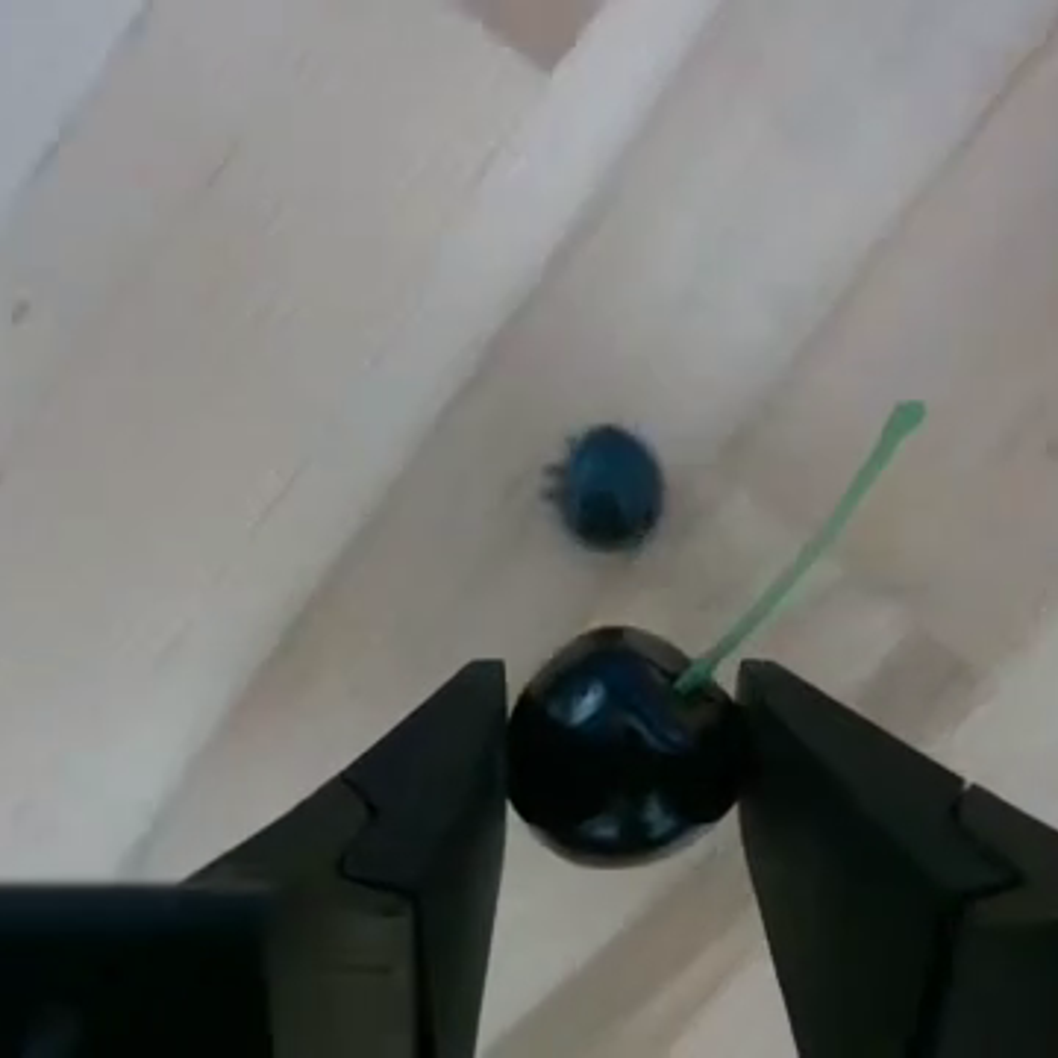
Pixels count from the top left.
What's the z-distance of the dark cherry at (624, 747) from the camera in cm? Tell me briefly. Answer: Looks like 9.9 centimetres.
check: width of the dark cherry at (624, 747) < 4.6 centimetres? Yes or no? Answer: Yes
